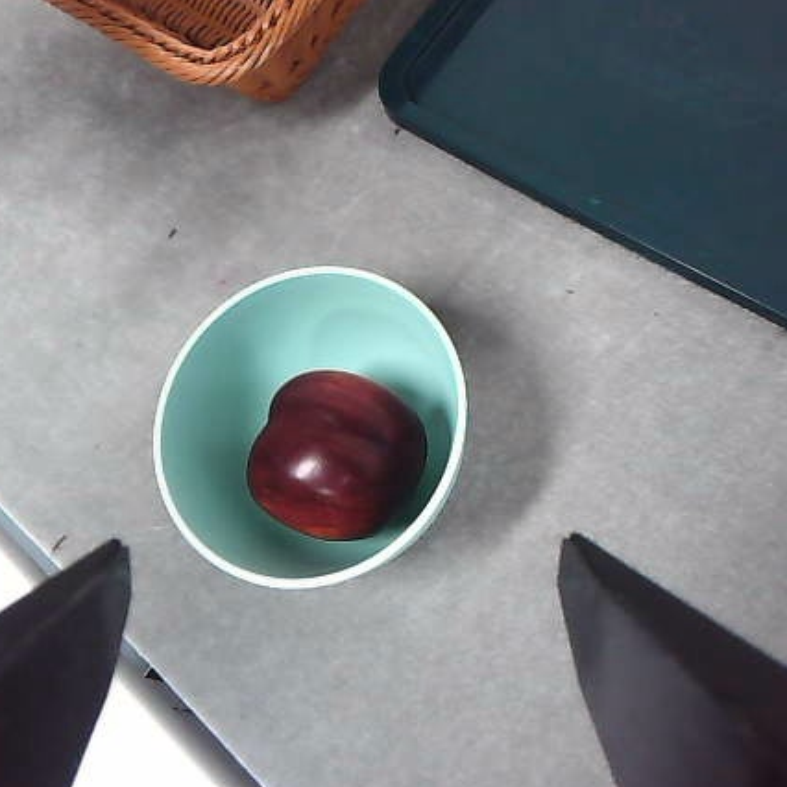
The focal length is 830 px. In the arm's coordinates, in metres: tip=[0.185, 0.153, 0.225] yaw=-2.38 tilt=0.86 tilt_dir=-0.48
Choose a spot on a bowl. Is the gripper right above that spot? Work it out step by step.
Bowl: at (202, 396)
Spot straight below the gripper: (538, 676)
Gap right in the picture ~ -0.116 m
Gap up in the picture ~ 0.101 m
Picture right, in the arm's axes = (cos(yaw), sin(yaw)) = (cos(-2.38), sin(-2.38)) = (-0.724, -0.690)
Picture up, in the arm's axes = (-sin(yaw), cos(yaw)) = (0.690, -0.724)
Move = gap right * picture right + gap up * picture up = -0.116 * (-0.724, -0.690) + 0.101 * (0.690, -0.724) = (0.154, 0.007) m
New position = tip + move = (0.185, 0.153) + (0.154, 0.007) = (0.339, 0.160) m
Length of the move = sqrt(0.154**2 + 0.007**2) = 0.154 m
Lined up (within 0.02 m)? 0.154 >= 0.02, so no
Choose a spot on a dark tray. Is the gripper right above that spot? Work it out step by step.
Dark tray: at (699, 91)
Spot straight below the gripper: (538, 676)
Gap right in the picture ~ 0.088 m
Gap up in the picture ~ 0.228 m
Picture right, in the arm's axes = (cos(yaw), sin(yaw)) = (cos(-2.38), sin(-2.38)) = (-0.724, -0.690)
Picture up, in the arm's axes = (-sin(yaw), cos(yaw)) = (0.690, -0.724)
Move = gap right * picture right + gap up * picture up = 0.088 * (-0.724, -0.690) + 0.228 * (0.690, -0.724) = (0.094, -0.226) m
New position = tip + move = (0.185, 0.153) + (0.094, -0.226) = (0.279, -0.073) m
Length of the move = sqrt(0.094**2 + (-0.226)**2) = 0.245 m
Lined up (within 0.02 m)? 0.245 >= 0.02, so no
